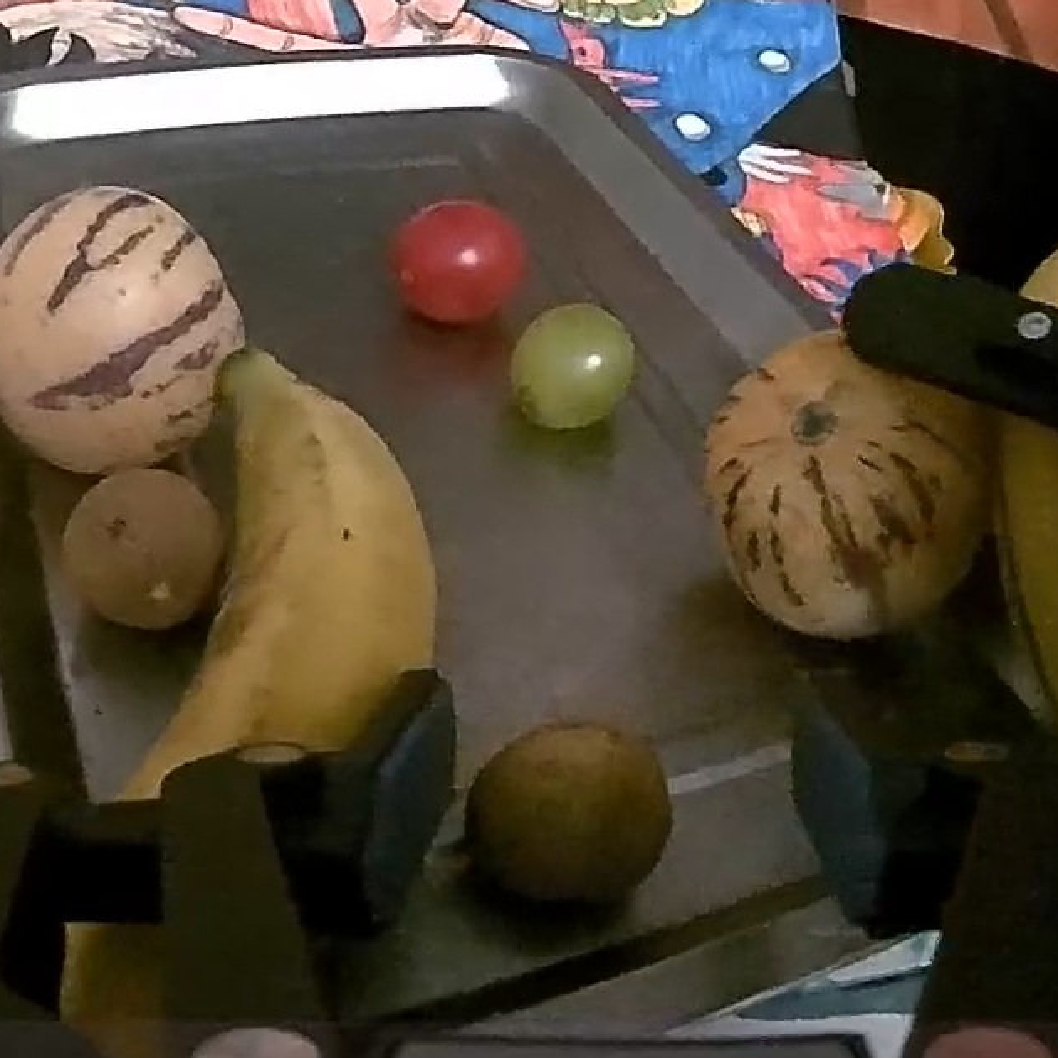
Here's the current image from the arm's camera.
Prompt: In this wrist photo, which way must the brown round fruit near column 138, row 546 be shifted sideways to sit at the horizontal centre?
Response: right

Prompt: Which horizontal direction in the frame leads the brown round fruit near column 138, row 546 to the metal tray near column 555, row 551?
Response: right

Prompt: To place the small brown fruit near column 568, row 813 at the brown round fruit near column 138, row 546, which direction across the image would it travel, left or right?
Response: left

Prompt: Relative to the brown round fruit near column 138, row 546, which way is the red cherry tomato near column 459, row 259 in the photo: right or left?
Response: right

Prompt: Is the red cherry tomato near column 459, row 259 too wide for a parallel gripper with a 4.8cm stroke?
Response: nope

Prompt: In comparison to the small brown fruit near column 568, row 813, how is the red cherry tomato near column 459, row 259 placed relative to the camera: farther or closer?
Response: farther

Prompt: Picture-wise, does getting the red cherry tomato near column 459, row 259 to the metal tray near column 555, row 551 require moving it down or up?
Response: down

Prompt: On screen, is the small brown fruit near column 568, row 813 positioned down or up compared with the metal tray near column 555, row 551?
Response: down

